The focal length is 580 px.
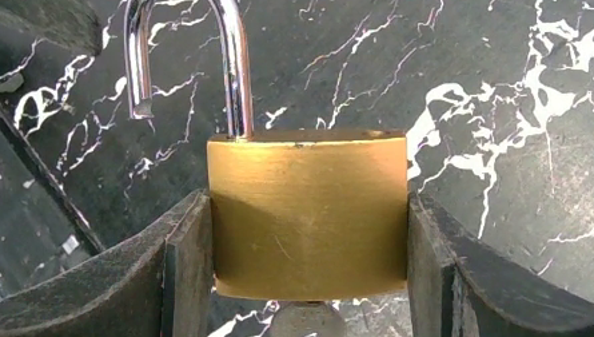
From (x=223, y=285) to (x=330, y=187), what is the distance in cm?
3.6

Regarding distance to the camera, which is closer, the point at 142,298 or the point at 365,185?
the point at 142,298

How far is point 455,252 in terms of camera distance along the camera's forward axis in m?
0.10

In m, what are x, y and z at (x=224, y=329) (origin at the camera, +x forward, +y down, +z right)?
(0.331, 0.089, -0.039)

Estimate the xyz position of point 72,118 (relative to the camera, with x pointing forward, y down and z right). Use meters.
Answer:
(0.384, -0.033, -0.144)

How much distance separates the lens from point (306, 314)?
15.8cm

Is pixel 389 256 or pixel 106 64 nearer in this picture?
pixel 389 256

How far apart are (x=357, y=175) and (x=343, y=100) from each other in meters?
0.19

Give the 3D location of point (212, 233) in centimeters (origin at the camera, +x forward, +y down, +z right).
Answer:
(13.7, 1.5, -1.9)

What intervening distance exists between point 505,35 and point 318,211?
0.21 metres

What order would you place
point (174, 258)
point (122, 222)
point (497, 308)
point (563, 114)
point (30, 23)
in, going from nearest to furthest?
point (497, 308), point (174, 258), point (30, 23), point (563, 114), point (122, 222)

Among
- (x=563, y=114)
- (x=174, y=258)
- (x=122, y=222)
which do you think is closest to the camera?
(x=174, y=258)

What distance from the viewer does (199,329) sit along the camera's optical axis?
0.399ft

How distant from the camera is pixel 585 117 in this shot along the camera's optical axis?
0.910ft

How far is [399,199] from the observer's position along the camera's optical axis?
0.14 m

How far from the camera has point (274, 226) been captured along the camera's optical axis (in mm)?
136

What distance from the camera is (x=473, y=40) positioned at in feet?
0.99

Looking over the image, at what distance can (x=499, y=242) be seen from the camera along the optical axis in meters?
0.28

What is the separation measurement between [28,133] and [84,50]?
29.8 cm

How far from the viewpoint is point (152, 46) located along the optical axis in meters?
0.37

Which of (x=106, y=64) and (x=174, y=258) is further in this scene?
(x=106, y=64)

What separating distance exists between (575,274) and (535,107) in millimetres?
84

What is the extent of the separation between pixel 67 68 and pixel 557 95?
0.998 ft
